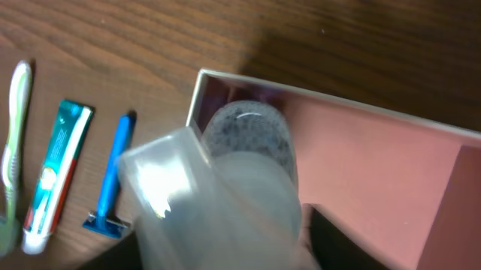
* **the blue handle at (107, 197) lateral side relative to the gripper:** left
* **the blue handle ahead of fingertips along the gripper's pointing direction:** 0.102 m
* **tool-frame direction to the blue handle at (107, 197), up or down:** down
